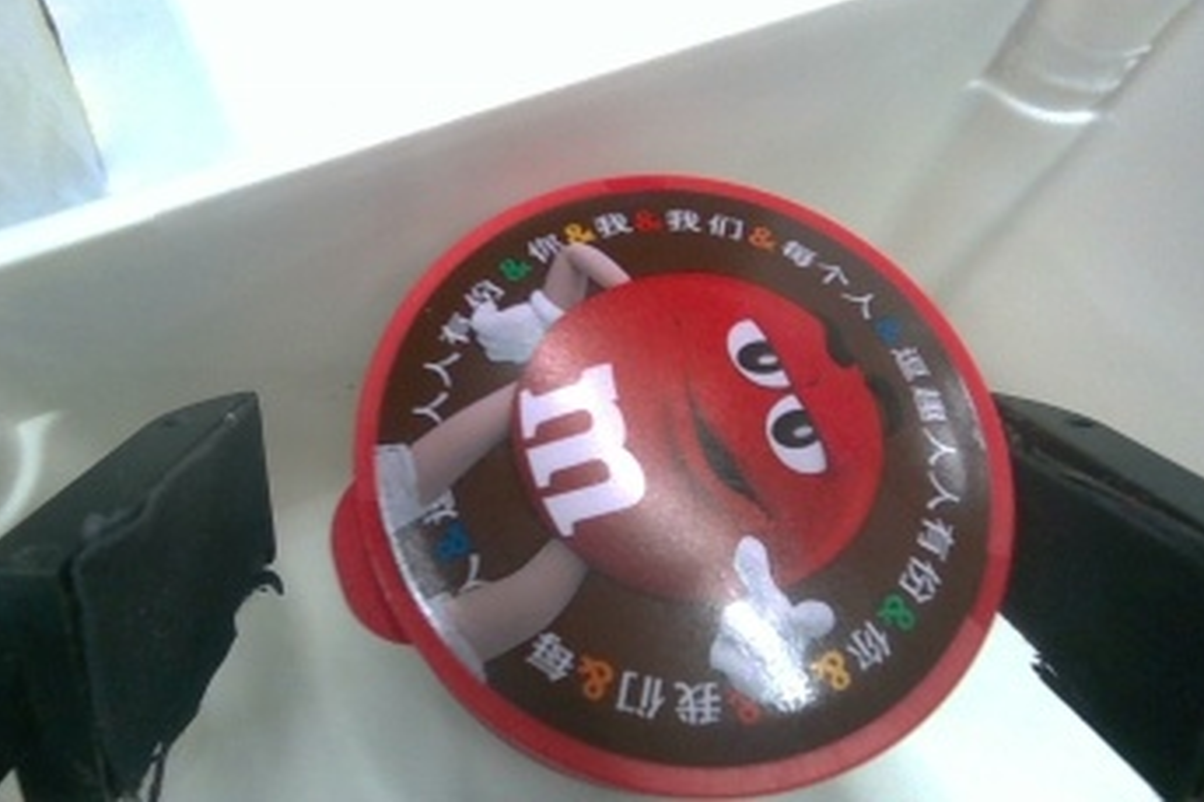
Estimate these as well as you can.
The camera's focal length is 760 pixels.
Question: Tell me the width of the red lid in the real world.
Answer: Roughly 2.4 in

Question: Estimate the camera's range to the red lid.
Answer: Roughly 2.7 in

